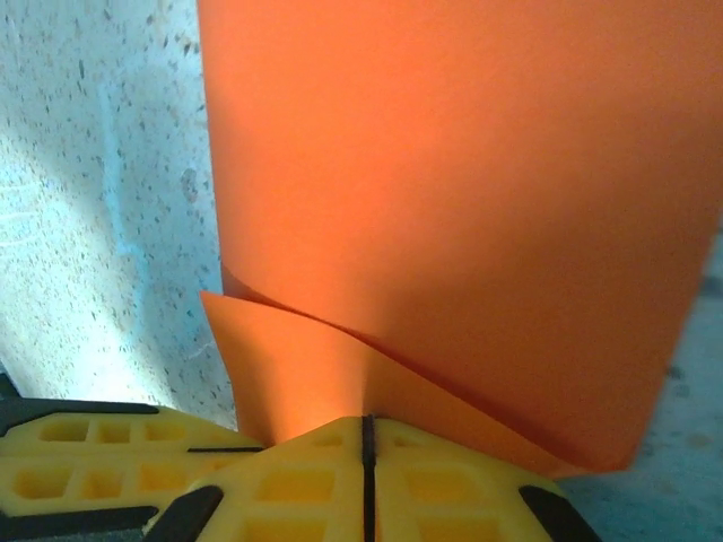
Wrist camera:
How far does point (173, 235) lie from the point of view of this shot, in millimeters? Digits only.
128
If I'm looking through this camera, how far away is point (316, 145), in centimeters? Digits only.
8.3
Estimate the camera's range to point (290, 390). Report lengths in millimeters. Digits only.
109
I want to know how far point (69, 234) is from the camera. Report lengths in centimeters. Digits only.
18.7
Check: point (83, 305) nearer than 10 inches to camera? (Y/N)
Y
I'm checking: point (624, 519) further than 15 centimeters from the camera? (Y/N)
N
